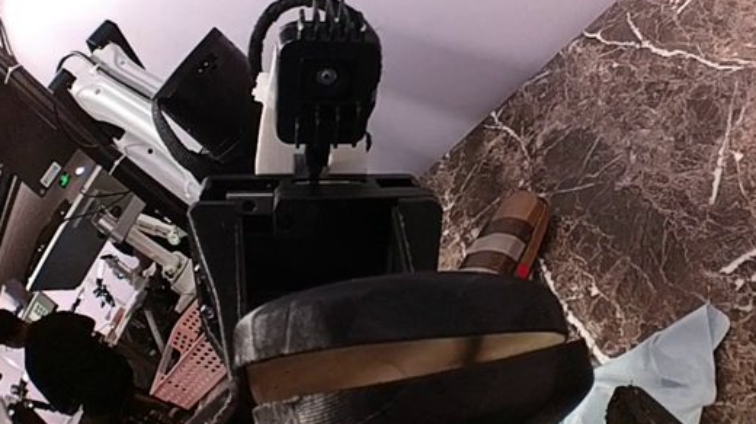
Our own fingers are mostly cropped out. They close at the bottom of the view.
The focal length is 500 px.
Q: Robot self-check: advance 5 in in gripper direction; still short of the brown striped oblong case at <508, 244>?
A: yes
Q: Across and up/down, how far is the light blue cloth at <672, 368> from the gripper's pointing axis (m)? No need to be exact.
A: right 0.13 / down 0.11
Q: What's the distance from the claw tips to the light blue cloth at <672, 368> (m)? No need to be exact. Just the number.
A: 0.20
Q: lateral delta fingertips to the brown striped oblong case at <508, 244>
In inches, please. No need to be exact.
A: right 2
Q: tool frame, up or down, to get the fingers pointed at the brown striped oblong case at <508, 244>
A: down
